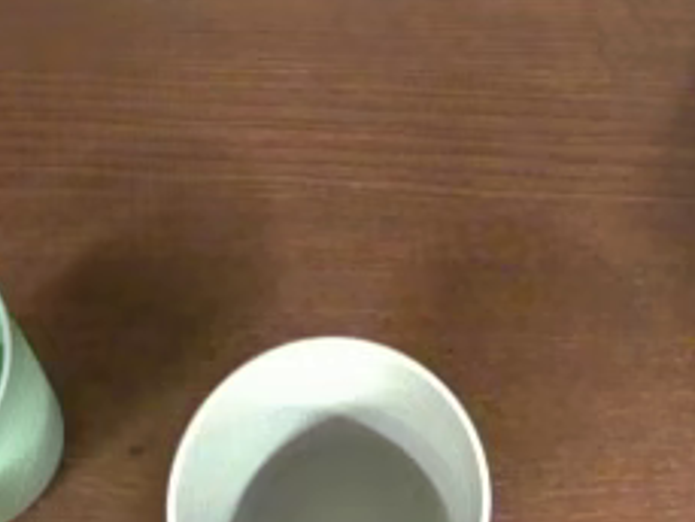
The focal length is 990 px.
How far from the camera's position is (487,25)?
39.1cm

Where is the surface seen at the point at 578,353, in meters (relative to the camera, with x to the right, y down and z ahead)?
(0.079, 0.031, 0.334)

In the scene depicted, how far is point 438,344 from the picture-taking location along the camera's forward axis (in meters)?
0.339

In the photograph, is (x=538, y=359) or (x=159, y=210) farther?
(x=159, y=210)

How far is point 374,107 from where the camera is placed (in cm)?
37.8

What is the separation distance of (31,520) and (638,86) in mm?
267

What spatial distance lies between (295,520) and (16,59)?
0.215m

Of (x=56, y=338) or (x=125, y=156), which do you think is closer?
(x=56, y=338)

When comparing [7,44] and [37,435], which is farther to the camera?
[7,44]

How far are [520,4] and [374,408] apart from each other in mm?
194

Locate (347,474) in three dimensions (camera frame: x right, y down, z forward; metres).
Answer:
(0.001, 0.068, 0.317)

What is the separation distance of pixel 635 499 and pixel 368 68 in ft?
0.617

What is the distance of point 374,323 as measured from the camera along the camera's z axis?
344 millimetres

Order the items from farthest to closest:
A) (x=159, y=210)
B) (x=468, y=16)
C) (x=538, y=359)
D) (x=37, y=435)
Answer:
(x=468, y=16), (x=159, y=210), (x=538, y=359), (x=37, y=435)

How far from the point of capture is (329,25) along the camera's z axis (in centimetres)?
39.5

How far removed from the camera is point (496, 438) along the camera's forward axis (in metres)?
0.324

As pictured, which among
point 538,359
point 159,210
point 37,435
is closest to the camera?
point 37,435

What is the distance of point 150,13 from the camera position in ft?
1.320

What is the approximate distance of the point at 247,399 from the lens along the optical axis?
0.261m

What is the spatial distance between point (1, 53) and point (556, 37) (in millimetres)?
222

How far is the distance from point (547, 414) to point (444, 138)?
0.111 metres

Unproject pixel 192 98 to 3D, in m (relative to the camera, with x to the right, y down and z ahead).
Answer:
(-0.059, -0.063, 0.385)

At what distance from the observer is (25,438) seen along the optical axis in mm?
282
